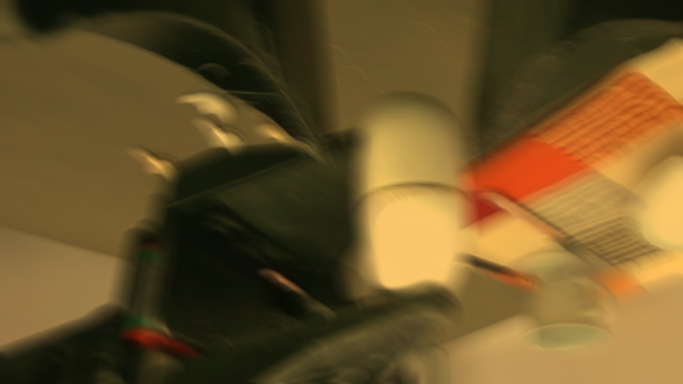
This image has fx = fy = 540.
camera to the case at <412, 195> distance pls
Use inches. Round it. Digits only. 4
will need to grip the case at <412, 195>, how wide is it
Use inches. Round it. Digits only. 1
